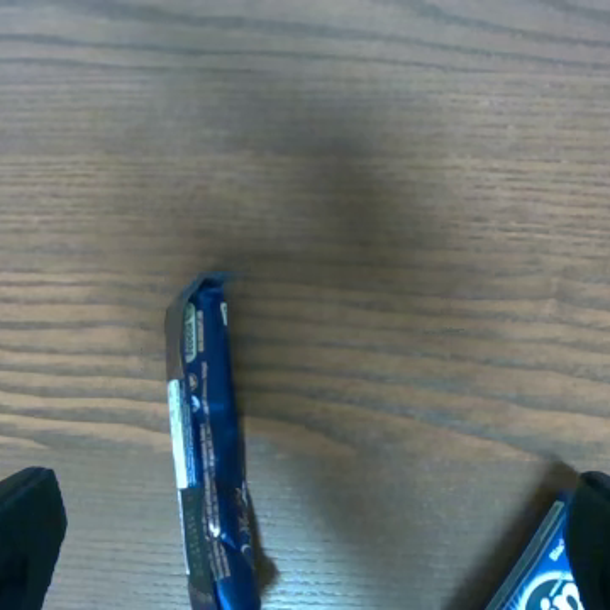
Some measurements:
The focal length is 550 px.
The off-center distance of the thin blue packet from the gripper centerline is 4 cm left.
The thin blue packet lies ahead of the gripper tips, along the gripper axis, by 10 cm.
